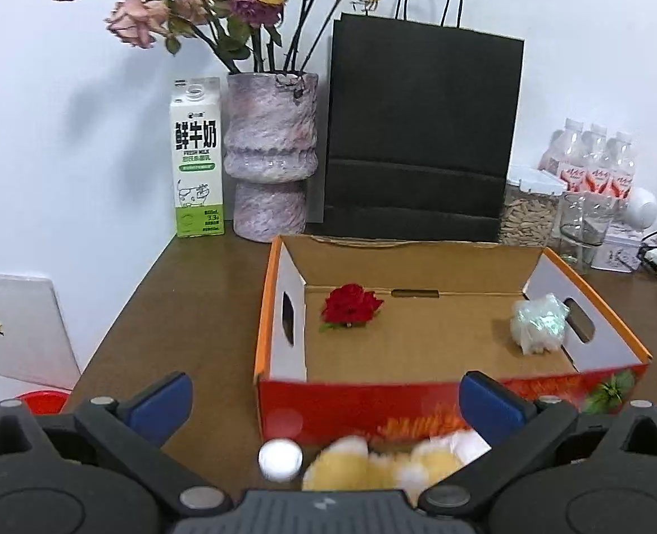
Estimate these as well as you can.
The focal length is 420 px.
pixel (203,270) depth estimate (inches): 20.5
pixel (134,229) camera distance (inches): 28.2
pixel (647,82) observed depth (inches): 22.4
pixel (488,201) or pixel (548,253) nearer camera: pixel (548,253)
